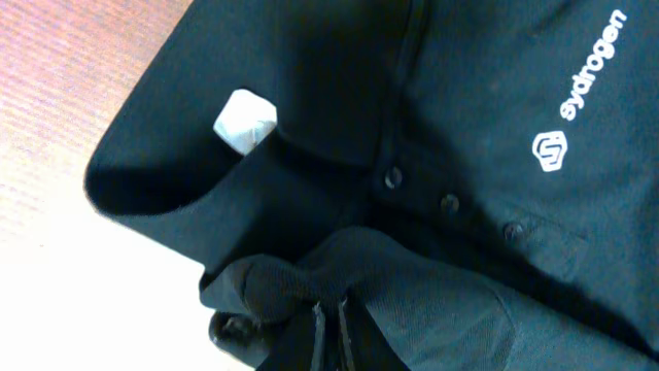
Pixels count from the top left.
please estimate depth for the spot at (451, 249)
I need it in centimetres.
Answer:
Looks like 20.0 cm.
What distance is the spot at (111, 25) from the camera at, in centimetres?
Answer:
The depth is 16.2 cm.
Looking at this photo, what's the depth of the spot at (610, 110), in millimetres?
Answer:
I'd estimate 191 mm.
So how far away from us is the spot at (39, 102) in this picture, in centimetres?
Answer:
The camera is 16.7 cm from the spot at (39, 102).
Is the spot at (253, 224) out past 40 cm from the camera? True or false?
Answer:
false
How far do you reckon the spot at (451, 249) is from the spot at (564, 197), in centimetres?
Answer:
roughly 7.6 cm
